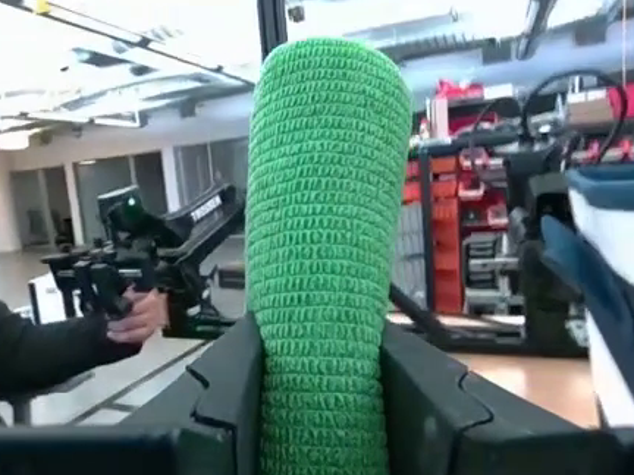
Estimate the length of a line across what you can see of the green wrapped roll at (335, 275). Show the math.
Real span ≈ 2.9 cm
Edges: (245, 271), (389, 278)
Span in the image = √((389 − 245)² + (278 − 271)²) = 144 px
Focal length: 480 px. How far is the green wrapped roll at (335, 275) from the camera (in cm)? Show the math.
Distance from the camera = focal length × real span / span in the image = 480 × 2.9 / 144 = 9.7 cm
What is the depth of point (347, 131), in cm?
9.5
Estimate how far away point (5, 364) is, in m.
0.85
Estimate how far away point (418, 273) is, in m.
2.75
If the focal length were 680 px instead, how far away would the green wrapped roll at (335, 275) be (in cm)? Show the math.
Distance from the camera = focal length × real span / span in the image = 680 × 2.9 / 144 = 13.7 cm
